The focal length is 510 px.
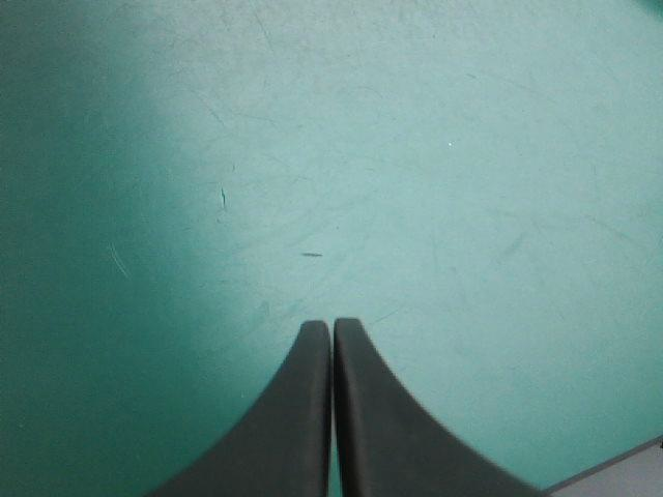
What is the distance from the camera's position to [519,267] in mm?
249

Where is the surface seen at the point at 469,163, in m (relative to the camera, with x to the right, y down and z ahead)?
(0.073, -0.031, 0.263)

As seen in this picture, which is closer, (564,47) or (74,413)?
(74,413)

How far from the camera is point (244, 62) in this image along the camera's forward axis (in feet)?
0.868

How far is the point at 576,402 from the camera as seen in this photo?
231 millimetres

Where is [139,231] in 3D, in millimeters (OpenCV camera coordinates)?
(-84, 4, 230)

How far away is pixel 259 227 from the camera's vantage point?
0.783 feet

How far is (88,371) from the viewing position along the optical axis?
0.210 m

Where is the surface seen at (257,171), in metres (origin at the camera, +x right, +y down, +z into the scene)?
(-0.034, -0.025, 0.247)

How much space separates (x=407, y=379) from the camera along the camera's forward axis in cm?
22.6

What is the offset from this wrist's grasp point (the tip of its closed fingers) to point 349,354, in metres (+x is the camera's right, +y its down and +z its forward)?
(0.003, -0.007, -0.023)

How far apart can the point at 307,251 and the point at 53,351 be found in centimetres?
11.3

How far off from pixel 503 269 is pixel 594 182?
0.072m

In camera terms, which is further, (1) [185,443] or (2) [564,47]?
(2) [564,47]

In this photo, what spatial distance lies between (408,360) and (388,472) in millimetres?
172

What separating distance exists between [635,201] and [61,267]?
0.912 feet

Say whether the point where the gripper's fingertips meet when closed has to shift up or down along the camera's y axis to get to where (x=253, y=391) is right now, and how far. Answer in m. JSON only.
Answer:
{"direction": "down", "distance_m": 0.040}

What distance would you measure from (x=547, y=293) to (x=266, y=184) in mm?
144

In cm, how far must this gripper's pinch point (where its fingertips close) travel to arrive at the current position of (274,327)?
10.9

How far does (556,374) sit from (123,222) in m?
0.207

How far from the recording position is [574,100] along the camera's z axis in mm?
283

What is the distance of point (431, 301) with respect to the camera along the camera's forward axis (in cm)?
23.8

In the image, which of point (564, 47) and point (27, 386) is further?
point (564, 47)

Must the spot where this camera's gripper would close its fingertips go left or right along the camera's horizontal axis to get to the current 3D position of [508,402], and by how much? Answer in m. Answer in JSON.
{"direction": "right", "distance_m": 0.078}

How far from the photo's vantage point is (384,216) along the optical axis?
0.248 m
